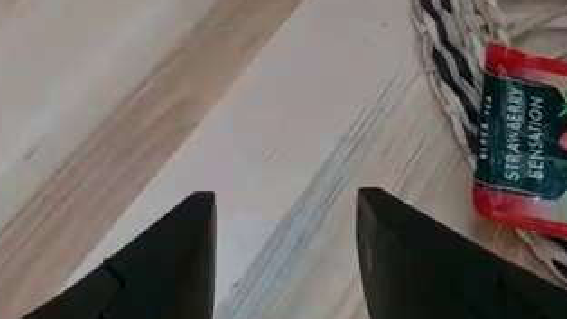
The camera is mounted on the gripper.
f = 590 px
Looking at the spot at (557, 166) and the spot at (383, 307), the one further back is the spot at (557, 166).
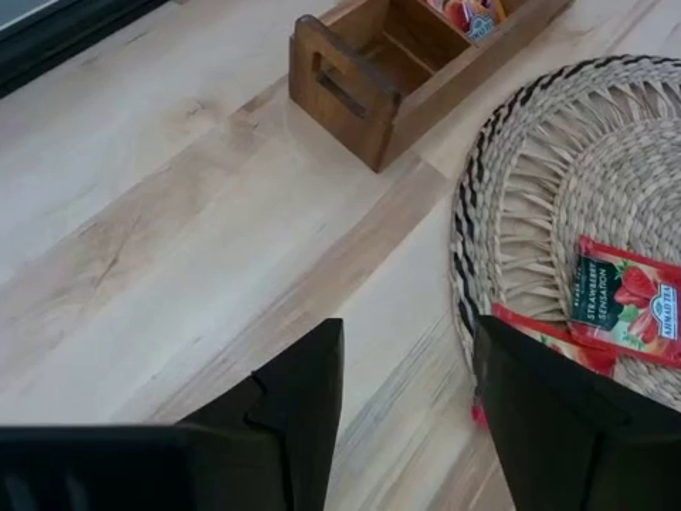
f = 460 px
Looking at the spot at (351, 446) and the spot at (159, 119), the one further back is the spot at (159, 119).
